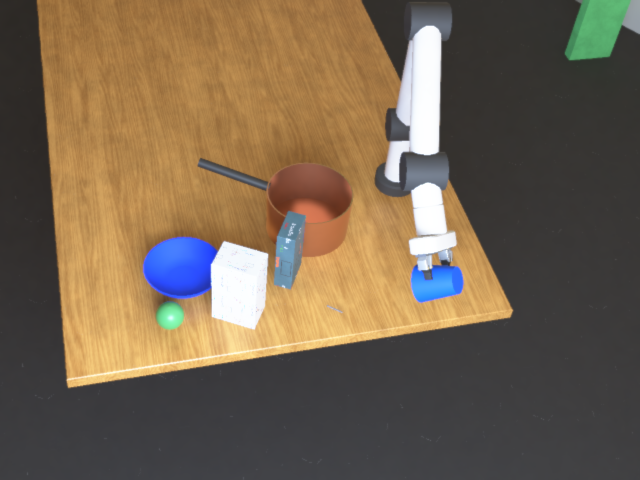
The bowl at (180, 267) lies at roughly 2.04 m from the camera.
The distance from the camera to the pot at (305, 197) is 2.22 m.
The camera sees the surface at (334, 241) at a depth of 2.09 m.
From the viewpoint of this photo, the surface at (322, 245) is 2.08 m away.
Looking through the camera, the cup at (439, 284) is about 1.82 m away.
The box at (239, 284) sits 1.85 m from the camera.
